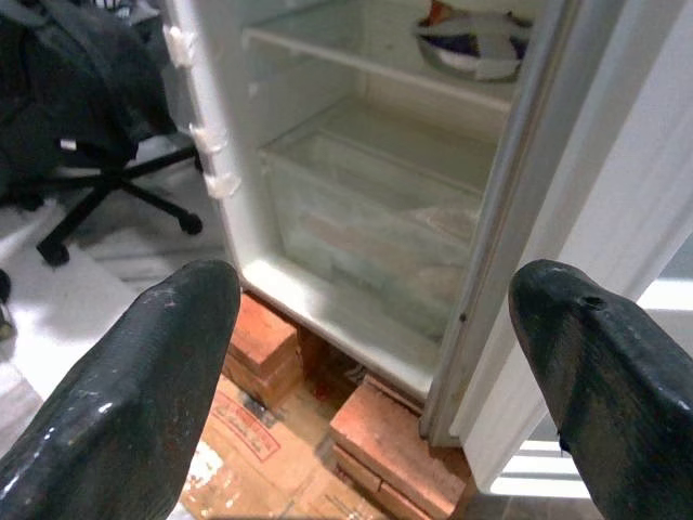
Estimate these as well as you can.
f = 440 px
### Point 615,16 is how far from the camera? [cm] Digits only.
21.1

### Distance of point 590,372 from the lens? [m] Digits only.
0.070

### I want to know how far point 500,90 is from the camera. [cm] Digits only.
42.6

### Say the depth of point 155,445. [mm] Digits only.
62

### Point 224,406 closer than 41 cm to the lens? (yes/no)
No.

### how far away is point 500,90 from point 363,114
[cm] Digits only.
41.7

